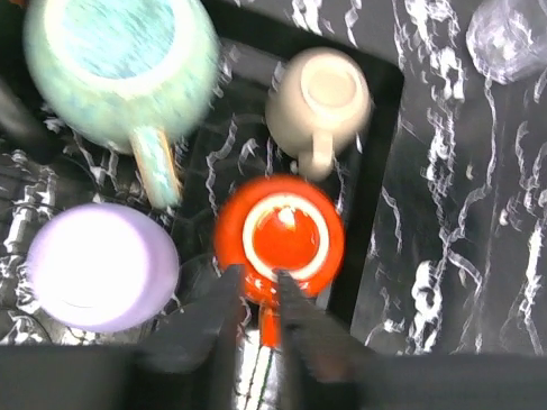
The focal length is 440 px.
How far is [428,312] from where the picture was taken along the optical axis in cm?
35.4

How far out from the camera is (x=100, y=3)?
0.226 metres

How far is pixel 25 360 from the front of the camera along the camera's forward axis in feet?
0.106

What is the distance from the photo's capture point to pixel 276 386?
32.1 cm

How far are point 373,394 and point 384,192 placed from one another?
13.39 inches

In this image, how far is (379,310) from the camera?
0.347 metres

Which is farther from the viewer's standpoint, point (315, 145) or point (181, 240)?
point (181, 240)

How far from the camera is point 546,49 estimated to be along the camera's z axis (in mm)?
351

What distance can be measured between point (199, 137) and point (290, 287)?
9.50 inches

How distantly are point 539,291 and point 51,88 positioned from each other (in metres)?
0.400

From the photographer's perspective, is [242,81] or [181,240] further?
[242,81]

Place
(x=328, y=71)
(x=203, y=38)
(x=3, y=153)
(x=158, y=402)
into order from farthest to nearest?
(x=3, y=153)
(x=328, y=71)
(x=203, y=38)
(x=158, y=402)

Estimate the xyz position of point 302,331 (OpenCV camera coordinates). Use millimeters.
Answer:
(6, 26, 88)

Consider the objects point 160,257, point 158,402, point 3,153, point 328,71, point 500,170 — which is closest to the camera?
point 158,402

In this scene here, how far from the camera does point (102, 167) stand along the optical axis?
32.4 cm

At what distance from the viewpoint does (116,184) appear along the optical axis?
0.324m

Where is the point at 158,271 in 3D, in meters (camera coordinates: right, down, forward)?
(-0.058, 0.034, 0.219)

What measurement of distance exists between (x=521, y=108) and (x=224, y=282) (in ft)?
1.256

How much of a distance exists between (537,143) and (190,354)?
419 millimetres

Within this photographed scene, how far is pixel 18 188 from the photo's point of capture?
311 millimetres

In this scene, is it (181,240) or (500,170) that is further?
(500,170)

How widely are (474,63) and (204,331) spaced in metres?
0.400

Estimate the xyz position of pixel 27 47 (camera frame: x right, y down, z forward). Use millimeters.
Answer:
(-130, -83, 231)
